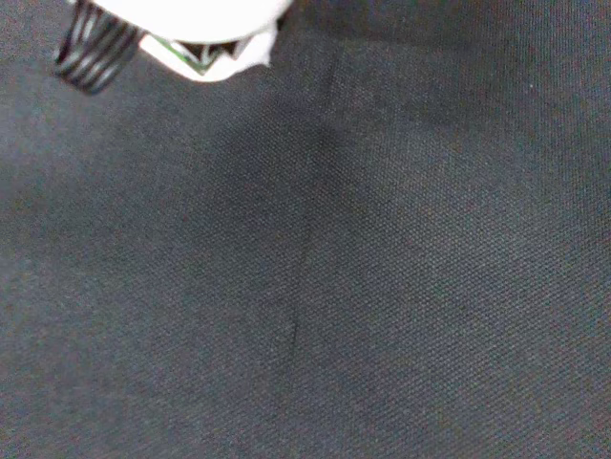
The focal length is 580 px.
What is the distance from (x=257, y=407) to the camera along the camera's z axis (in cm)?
10.9

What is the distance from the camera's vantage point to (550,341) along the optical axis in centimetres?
11.5

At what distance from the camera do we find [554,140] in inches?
5.23

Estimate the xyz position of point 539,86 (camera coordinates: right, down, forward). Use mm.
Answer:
(54, -34, 138)

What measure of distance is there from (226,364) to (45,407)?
3.4 centimetres

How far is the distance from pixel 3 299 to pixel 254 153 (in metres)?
0.058

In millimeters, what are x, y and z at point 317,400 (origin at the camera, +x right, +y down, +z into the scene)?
(2, 32, 110)

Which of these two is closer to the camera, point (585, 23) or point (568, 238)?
point (568, 238)

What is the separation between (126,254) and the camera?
11.9 cm

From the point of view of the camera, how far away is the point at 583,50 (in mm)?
143

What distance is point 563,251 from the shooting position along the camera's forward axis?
0.403 feet

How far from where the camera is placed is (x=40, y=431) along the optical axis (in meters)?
0.107

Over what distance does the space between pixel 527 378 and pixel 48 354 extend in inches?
3.60

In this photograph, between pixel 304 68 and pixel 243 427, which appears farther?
pixel 304 68

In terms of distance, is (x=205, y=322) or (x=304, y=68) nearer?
(x=205, y=322)

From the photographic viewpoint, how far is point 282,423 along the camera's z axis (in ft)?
0.356

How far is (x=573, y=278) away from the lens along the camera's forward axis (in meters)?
0.120

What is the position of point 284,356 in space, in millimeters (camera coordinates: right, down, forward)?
(-5, 24, 113)

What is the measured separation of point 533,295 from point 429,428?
0.114 ft

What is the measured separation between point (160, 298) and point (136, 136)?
0.038m

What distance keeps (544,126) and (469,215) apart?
30 millimetres
